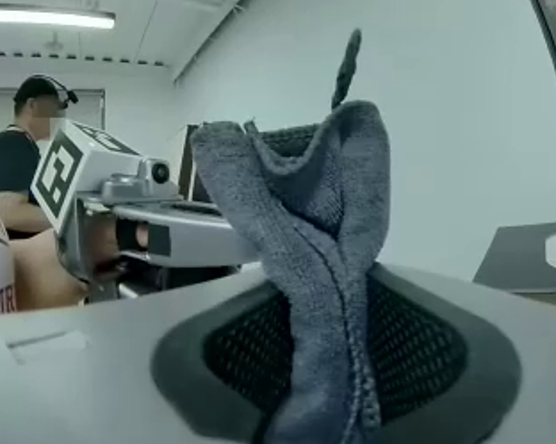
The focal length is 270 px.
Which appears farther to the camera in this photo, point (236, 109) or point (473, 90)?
point (236, 109)

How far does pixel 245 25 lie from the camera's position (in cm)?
219.1

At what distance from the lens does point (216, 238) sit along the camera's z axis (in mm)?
173

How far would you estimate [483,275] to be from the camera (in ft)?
1.870

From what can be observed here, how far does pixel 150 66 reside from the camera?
11.474 feet

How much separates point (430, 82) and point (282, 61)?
126.8 centimetres

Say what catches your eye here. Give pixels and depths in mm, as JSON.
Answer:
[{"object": "cloth", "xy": [314, 214], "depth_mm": 88}]

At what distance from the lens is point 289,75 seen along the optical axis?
5.991 ft

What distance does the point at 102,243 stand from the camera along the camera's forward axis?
192mm

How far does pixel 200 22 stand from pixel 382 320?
340.9 centimetres

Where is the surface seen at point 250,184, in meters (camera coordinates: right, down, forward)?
(-0.009, -0.011, 0.085)

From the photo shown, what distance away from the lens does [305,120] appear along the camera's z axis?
1797mm

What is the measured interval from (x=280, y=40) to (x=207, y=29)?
130.6cm

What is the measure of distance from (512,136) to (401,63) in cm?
67.0

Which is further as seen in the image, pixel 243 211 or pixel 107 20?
pixel 107 20

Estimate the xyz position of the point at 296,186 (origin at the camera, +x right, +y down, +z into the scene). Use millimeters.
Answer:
(6, -11, 86)

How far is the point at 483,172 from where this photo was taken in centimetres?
95.5
